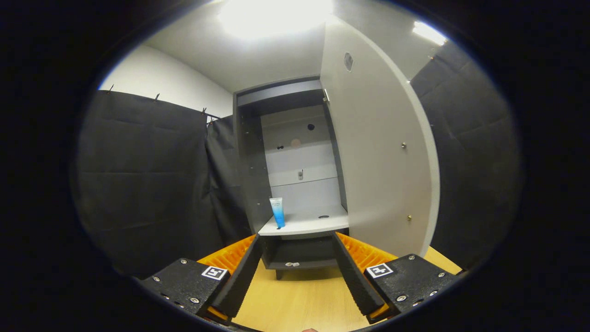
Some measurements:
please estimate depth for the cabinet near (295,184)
About 761 mm.
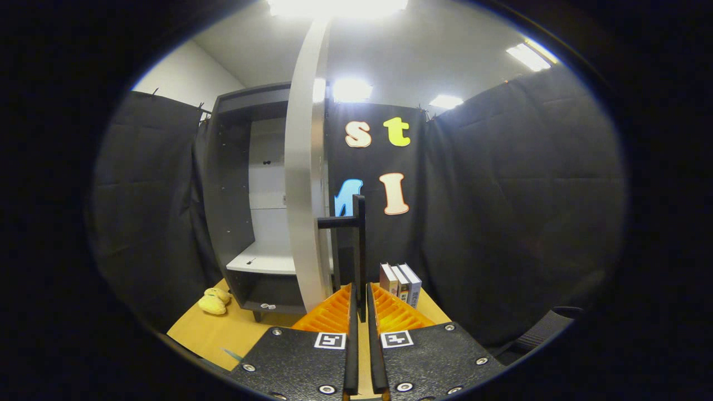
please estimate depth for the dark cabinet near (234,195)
About 546 mm.
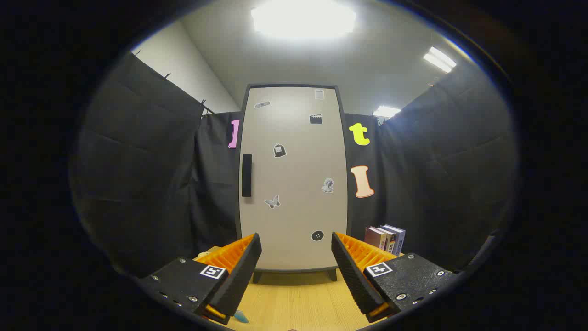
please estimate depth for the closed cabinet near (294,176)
About 443 mm.
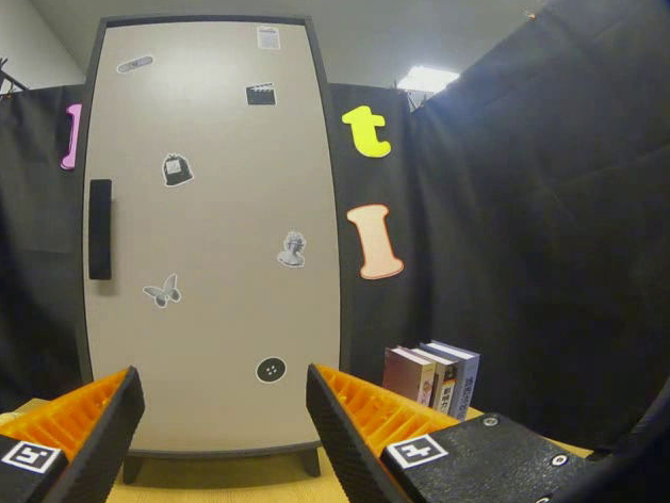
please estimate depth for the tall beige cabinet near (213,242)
About 407 mm.
